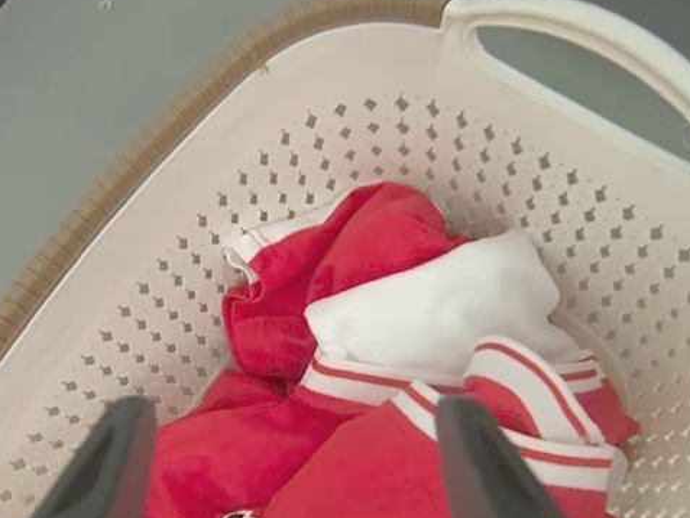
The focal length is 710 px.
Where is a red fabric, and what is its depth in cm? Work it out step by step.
Pixel: (379, 238)
Edge pixels: (233, 353), (422, 195)
Size in pixels = √((422 - 233)² + (353 - 195)²) = 246 px
Actual size ≈ 11.5 cm
Depth = focal length × actual size / size in pixels = 710 × 11.5 / 246 = 33.2 cm
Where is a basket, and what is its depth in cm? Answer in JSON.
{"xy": [360, 96], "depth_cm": 29.2}
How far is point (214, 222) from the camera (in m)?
0.304
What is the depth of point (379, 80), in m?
0.283
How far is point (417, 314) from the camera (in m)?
0.294
